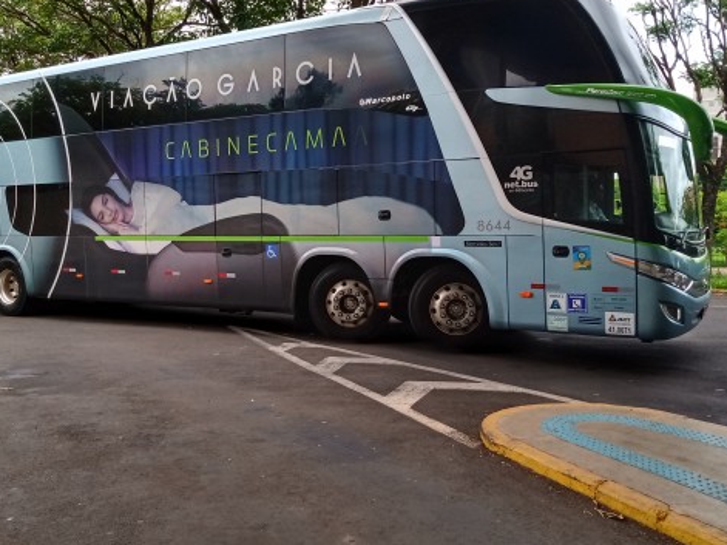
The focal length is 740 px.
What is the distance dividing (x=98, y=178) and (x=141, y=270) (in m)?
1.82

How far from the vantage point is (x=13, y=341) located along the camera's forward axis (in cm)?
1053

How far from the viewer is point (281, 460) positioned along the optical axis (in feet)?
17.2

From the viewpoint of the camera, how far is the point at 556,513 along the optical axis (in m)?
4.34

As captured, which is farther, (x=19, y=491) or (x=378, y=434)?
(x=378, y=434)

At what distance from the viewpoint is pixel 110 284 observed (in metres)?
12.4

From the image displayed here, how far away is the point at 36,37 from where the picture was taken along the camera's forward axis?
77.0 feet

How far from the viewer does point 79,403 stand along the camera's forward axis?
6.85m

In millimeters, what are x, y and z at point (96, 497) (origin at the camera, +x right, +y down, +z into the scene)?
(-1650, 1391, 4554)

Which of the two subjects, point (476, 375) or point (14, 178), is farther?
point (14, 178)

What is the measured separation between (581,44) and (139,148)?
23.1 feet

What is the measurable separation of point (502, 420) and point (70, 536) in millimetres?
3364

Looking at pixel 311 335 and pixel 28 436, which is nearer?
pixel 28 436

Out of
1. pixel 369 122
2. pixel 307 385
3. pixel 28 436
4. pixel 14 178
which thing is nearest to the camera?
pixel 28 436

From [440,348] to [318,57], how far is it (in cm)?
425

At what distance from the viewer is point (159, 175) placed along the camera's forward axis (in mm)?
11625

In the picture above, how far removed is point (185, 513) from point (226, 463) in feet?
2.85

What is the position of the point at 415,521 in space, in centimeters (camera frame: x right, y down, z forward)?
(29, 139, 421)

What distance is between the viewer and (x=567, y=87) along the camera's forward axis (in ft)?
26.9

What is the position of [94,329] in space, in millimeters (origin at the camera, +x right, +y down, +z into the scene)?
(-4391, 933, 11962)

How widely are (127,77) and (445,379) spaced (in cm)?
751

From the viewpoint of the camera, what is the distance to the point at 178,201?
1147 centimetres

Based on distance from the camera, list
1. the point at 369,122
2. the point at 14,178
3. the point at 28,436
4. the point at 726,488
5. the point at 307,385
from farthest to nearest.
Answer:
the point at 14,178 > the point at 369,122 > the point at 307,385 > the point at 28,436 > the point at 726,488
